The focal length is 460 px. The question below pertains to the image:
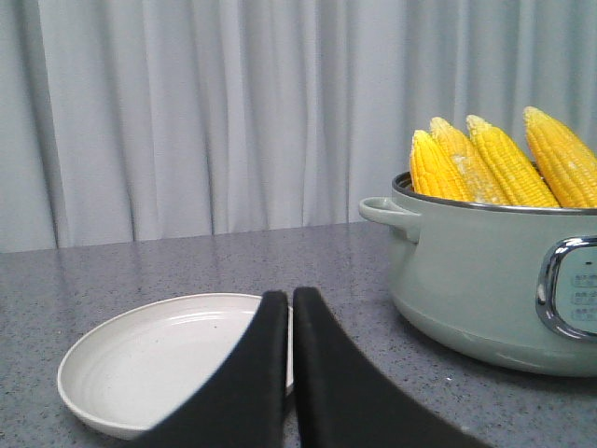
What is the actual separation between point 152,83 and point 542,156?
53.5cm

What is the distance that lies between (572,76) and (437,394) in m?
0.76

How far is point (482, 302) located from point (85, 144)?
0.62 m

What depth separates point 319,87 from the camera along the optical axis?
29.57 inches

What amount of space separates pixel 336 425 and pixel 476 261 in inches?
11.87

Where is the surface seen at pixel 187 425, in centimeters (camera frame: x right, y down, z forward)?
(-1.4, 3.0, 6.4)

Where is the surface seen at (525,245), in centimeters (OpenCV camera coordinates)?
(16.0, 2.8, 31.5)

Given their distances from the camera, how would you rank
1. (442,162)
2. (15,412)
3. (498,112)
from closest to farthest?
(15,412) < (442,162) < (498,112)

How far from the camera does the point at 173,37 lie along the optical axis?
714 millimetres

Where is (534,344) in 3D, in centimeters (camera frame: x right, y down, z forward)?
(16.8, 9.6, 32.1)

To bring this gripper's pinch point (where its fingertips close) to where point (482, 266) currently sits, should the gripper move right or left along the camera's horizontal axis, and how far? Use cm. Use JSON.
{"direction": "right", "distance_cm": 13.8}

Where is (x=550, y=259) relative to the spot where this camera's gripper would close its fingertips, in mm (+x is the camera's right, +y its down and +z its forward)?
(173, 7, 188)

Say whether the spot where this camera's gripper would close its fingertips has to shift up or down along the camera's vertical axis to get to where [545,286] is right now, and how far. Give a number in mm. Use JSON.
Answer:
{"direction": "down", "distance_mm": 24}

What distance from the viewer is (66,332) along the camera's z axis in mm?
462

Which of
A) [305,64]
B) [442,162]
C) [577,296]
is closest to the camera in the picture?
[577,296]

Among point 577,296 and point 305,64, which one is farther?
point 305,64

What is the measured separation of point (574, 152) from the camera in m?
0.44

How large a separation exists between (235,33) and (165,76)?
126 mm

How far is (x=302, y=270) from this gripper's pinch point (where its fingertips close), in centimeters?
48.3

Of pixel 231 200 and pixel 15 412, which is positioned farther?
pixel 231 200

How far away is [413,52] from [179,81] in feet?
1.30

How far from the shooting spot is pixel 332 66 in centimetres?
77.0

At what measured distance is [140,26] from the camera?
70.9 centimetres

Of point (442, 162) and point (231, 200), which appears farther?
point (231, 200)

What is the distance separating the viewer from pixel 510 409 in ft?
1.04

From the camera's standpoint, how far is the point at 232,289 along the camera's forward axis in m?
0.55

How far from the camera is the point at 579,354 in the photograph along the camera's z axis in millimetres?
312
